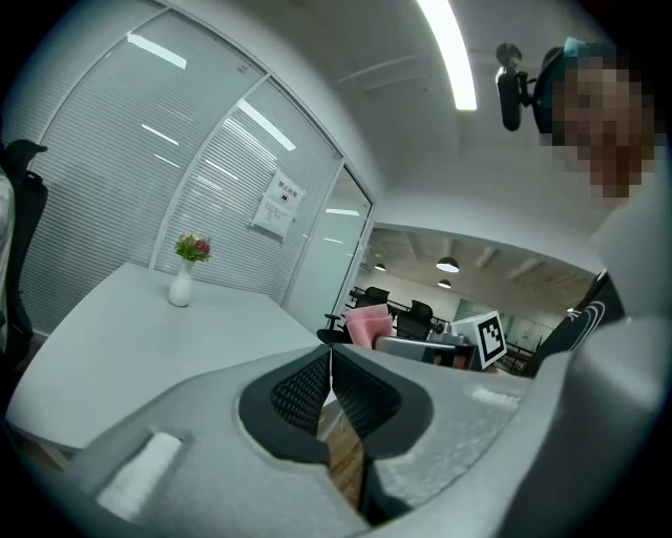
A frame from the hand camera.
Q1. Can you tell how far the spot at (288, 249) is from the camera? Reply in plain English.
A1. It's about 1.45 m away.

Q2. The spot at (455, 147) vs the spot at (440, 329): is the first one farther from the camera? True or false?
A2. true

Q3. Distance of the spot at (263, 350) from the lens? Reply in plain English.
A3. I'd say 0.52 m.

